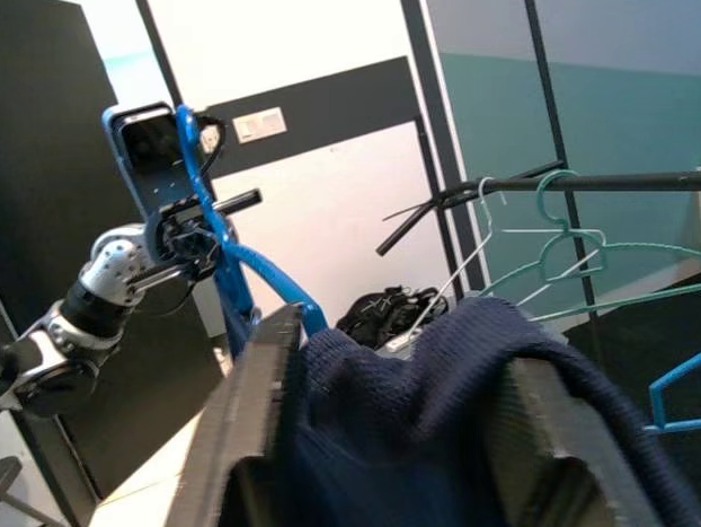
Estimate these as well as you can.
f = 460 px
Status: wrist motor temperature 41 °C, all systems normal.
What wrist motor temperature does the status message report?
The status message reports a wrist motor temperature of 41 °C.
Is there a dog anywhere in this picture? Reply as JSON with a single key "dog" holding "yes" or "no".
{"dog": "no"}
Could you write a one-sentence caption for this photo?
A robot gripper holds up a piece of dark blue fabric near a clothes rail while another robot arm is raised beside it.
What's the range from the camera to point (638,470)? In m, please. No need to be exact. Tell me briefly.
Along the camera's viewing axis, point (638,470) is 0.07 metres out.
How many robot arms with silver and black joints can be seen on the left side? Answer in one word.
One
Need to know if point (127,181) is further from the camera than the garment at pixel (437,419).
yes
